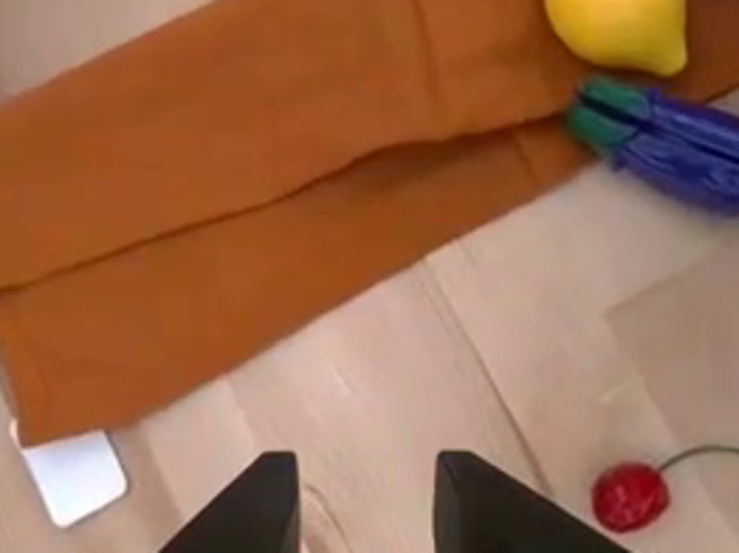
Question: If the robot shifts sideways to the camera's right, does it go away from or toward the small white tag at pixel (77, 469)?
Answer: away from

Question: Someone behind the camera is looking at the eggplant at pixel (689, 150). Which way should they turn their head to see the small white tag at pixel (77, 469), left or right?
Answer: left

